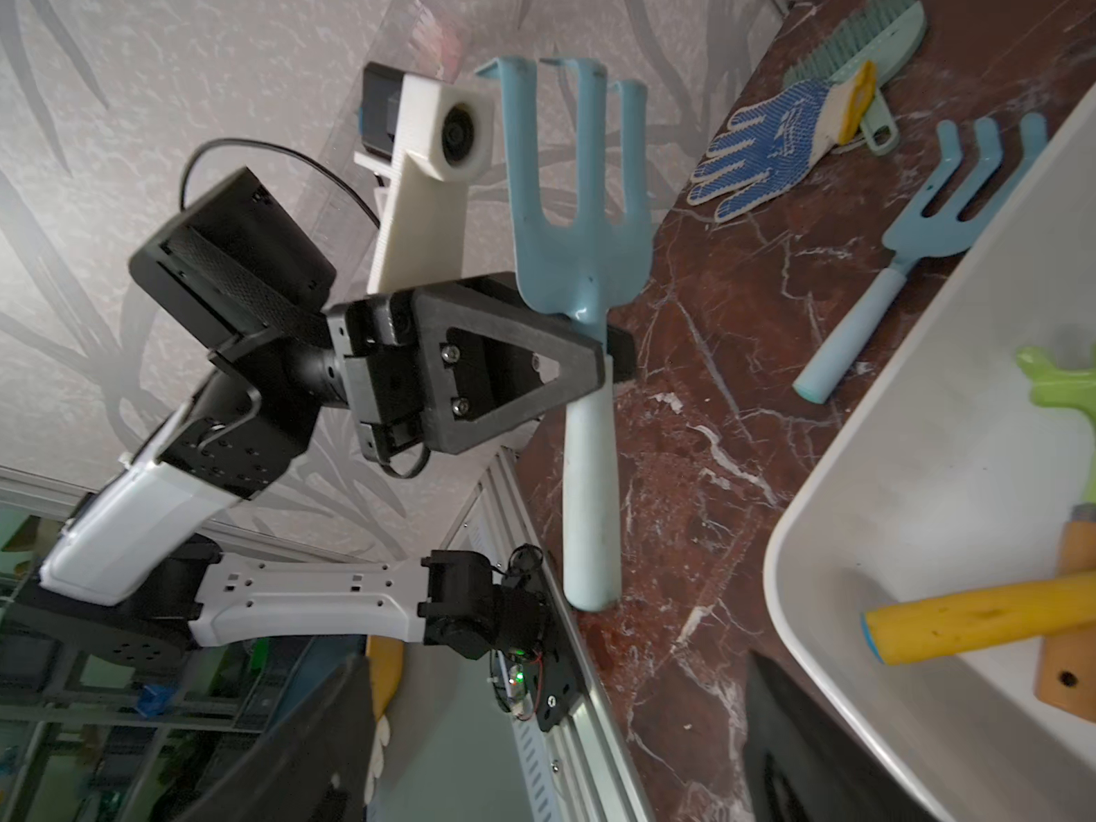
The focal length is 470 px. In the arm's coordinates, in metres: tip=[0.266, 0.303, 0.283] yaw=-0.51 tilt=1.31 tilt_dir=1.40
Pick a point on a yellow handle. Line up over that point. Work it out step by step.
Yellow handle: pixel (966, 621)
Where the gripper would land: (994, 759)
Offset right in the image ≈ 0.024 m, after correcting for the viewing angle (in raw pixels, the point is left of the landing spot)
Offset up in the image ≈ 0.045 m
Image right, in the arm's axes = (cos(yaw), sin(yaw)) = (cos(-0.51), sin(-0.51)) = (0.873, -0.488)
Image up, in the arm's axes = (-sin(yaw), cos(yaw)) = (0.488, 0.873)
Move = offset right * image right + offset up * image up = 0.024 * (0.873, -0.488) + 0.045 * (0.488, 0.873) = (0.043, 0.028) m
Goal = tip + move = (0.266, 0.303) + (0.043, 0.028) = (0.309, 0.331) m
Length of the move = sqrt(0.043^2 + 0.028^2) = 0.051 m
Lined up to begin with (within 0.02 m)? 0.051 >= 0.02, so no
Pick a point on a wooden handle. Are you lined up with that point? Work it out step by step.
Wooden handle: pixel (1082, 653)
Where the gripper would land: (994, 759)
Offset right in the image ≈ 0.051 m
Offset up in the image ≈ 0.032 m
Image right, in the arm's axes = (cos(yaw), sin(yaw)) = (cos(-0.51), sin(-0.51)) = (0.873, -0.488)
Image up, in the arm's axes = (-sin(yaw), cos(yaw)) = (0.488, 0.873)
Move = offset right * image right + offset up * image up = 0.051 * (0.873, -0.488) + 0.032 * (0.488, 0.873) = (0.060, 0.003) m
Goal = tip + move = (0.266, 0.303) + (0.060, 0.003) = (0.326, 0.306) m
Length of the move = sqrt(0.060^2 + 0.003^2) = 0.060 m
Lined up (within 0.02 m)? 0.060 >= 0.02, so no
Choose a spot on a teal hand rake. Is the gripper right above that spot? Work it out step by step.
Teal hand rake: pixel (583, 266)
Where the gripper would land: (994, 759)
Offset right in the image ≈ 0.013 m, after correcting for the viewing angle (in raw pixels, the point is left of the landing spot)
Offset up in the image ≈ 0.118 m
Image right, in the arm's axes = (cos(yaw), sin(yaw)) = (cos(-0.51), sin(-0.51)) = (0.873, -0.488)
Image up, in the arm's axes = (-sin(yaw), cos(yaw)) = (0.488, 0.873)
Move = offset right * image right + offset up * image up = 0.013 * (0.873, -0.488) + 0.118 * (0.488, 0.873) = (0.069, 0.097) m
Goal = tip + move = (0.266, 0.303) + (0.069, 0.097) = (0.335, 0.400) m
Length of the move = sqrt(0.069^2 + 0.097^2) = 0.119 m
Lined up (within 0.02 m)? 0.119 >= 0.02, so no
